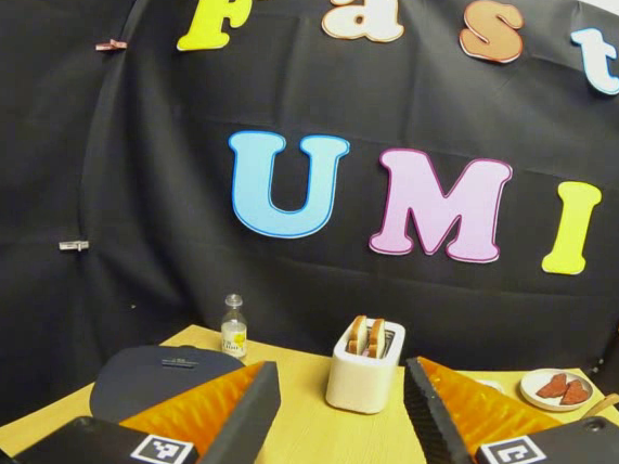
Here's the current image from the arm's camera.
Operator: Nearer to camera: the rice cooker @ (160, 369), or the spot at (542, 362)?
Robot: The rice cooker @ (160, 369).
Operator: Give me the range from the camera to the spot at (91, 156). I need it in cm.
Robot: Around 96.9 centimetres.
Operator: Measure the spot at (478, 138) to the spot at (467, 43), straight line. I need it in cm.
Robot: Around 32.3 centimetres.
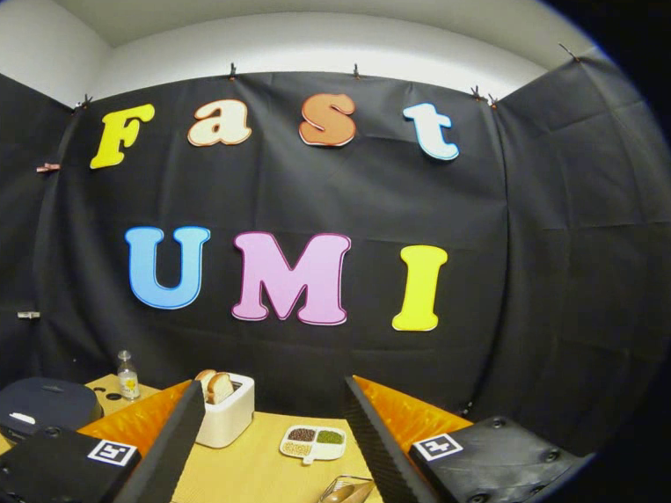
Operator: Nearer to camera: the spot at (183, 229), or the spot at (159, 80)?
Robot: The spot at (183, 229).
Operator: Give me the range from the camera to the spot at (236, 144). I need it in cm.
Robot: Around 84.8 centimetres.
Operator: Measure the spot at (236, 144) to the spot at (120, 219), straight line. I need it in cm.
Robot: Around 51.7 centimetres.
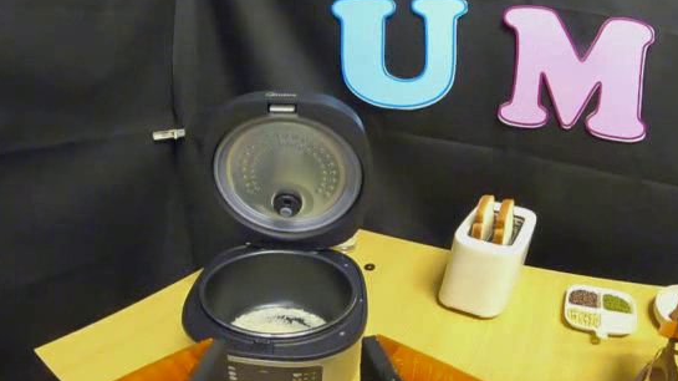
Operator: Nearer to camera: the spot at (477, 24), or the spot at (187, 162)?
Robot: The spot at (477, 24).
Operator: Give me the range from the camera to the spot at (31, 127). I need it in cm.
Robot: Around 73.3 centimetres.
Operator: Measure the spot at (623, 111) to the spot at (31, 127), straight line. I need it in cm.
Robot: Around 138.2 centimetres.
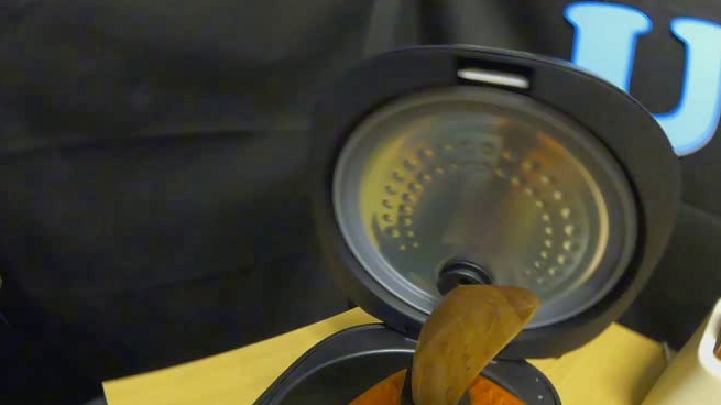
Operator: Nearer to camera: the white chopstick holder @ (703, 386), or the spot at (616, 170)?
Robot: The spot at (616, 170).
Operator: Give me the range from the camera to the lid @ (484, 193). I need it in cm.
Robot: Around 18.6 centimetres.
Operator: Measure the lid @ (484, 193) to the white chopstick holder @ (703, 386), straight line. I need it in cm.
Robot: Around 35.3 centimetres.
